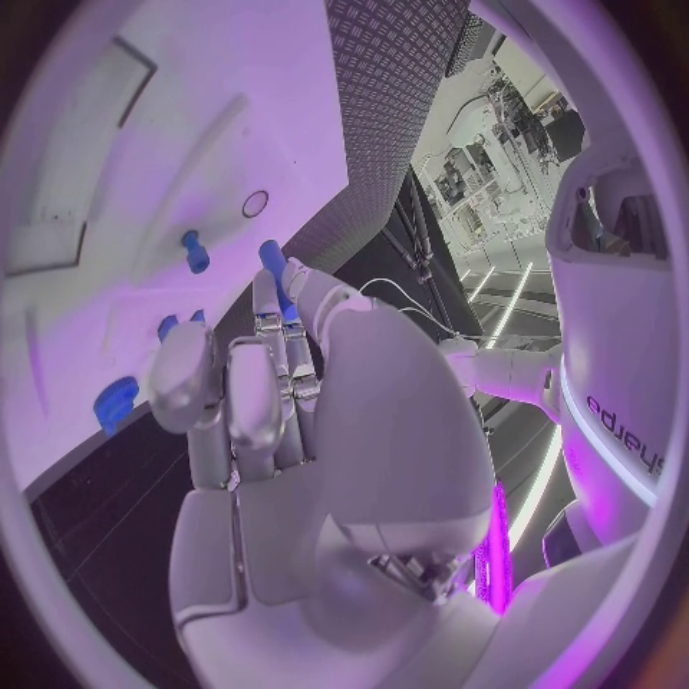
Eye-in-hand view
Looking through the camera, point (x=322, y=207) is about 20.8 centimetres away.
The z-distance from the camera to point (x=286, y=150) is 10.1 centimetres.
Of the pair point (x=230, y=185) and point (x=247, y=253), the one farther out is point (x=247, y=253).
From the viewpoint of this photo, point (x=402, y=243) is 63.4 centimetres away.
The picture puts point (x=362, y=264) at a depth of 63.7 centimetres.
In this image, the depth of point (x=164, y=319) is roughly 12.9 centimetres.
